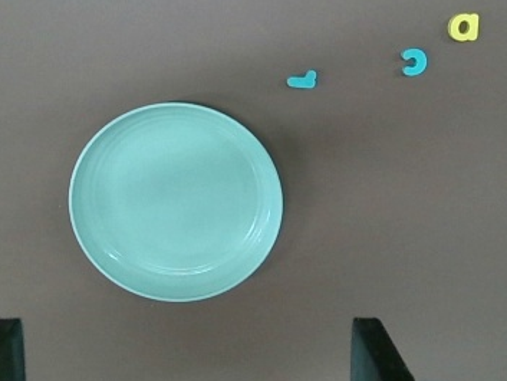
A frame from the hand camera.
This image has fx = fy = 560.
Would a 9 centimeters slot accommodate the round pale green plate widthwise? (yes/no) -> no
